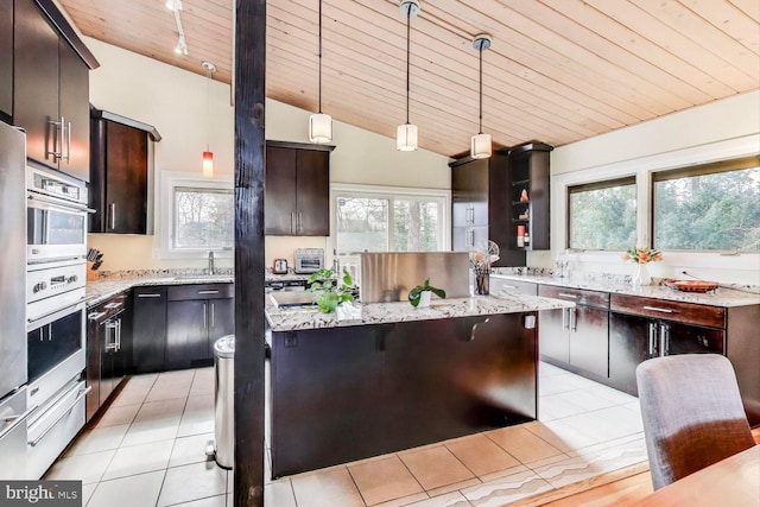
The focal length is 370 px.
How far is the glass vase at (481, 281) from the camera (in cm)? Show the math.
Edge pixels: (481, 267), (481, 295)
True size ~ 21.1 cm
Size in the image = 295 - 267 = 28 px
Distance = focal length * true size / size in the image = 370 * 21.1 / 28 = 278.8 cm
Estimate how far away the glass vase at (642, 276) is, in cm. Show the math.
Edge pixels: (641, 263), (641, 286)
True size ~ 21.6 cm
Size in the image = 286 - 263 = 23 px
Distance = focal length * true size / size in the image = 370 * 21.6 / 23 = 347.5 cm
